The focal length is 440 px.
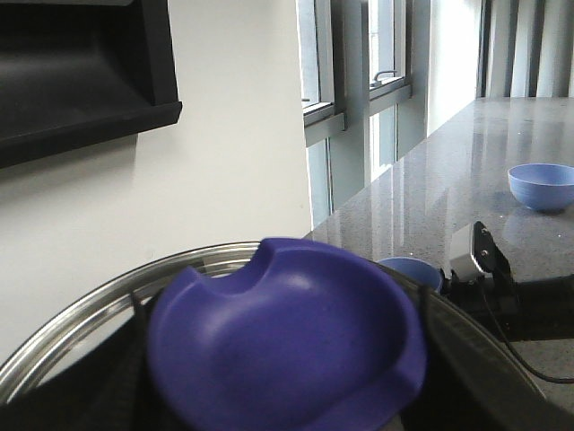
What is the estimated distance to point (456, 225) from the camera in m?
0.883

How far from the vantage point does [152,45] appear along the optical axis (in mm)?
436

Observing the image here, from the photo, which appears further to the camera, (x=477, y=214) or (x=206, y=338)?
(x=477, y=214)

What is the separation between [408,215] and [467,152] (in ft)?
1.814

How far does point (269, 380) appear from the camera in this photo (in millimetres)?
84

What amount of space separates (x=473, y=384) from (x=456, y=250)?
370 millimetres

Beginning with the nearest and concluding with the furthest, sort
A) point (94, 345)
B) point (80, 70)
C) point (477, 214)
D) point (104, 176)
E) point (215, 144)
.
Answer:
point (94, 345) → point (80, 70) → point (104, 176) → point (215, 144) → point (477, 214)

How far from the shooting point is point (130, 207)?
524mm

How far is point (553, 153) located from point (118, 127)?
1.267 m

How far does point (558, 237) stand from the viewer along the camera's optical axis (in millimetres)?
805

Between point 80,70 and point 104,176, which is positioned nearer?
point 80,70

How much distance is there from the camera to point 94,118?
40.5 centimetres

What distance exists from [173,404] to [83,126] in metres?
0.363

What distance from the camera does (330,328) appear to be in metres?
0.092

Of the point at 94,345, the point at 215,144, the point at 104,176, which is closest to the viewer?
the point at 94,345

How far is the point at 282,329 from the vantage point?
0.091m

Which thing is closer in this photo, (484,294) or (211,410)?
(211,410)

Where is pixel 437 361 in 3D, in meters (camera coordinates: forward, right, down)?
(0.079, 0.027, 0.029)

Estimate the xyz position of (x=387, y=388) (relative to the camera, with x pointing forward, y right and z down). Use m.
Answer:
(0.078, 0.018, 0.033)

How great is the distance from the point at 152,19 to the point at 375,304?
41.8 cm

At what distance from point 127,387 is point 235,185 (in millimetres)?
624

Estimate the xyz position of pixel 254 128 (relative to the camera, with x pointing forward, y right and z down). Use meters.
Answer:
(0.720, -0.054, -0.112)

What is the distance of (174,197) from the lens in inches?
22.93
